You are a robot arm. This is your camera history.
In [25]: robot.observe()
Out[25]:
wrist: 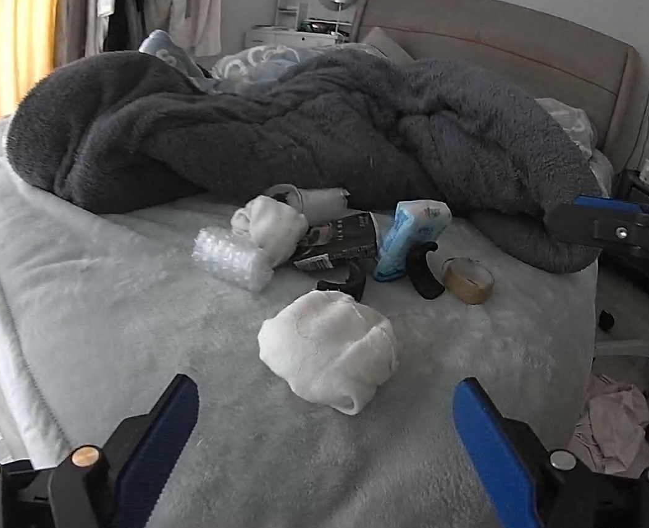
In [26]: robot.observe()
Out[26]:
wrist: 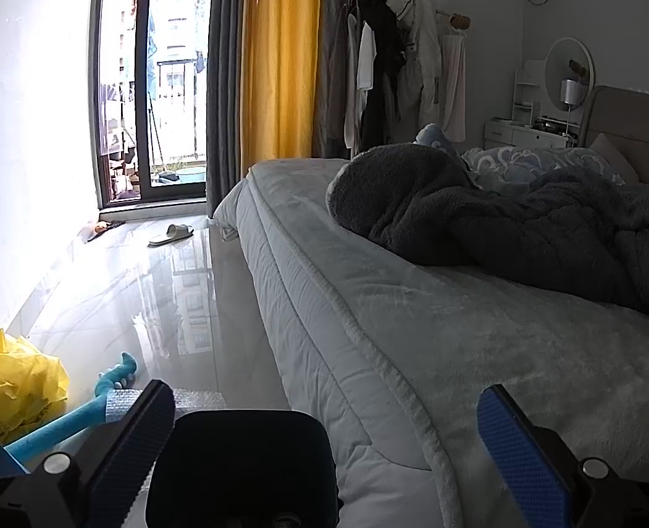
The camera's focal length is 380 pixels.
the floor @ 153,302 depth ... 128.8 cm
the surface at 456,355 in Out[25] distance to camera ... 24.4 cm
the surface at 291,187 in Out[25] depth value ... 35.9 cm
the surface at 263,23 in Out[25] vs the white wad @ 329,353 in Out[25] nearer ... the white wad @ 329,353 in Out[25]
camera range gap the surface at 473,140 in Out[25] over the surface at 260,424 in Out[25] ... 22.1 cm
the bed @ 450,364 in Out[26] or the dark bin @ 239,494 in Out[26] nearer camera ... the bed
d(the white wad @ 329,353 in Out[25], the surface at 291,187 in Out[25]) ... 21.4 cm
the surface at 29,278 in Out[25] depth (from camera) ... 25.6 cm
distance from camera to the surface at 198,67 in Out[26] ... 205.8 cm
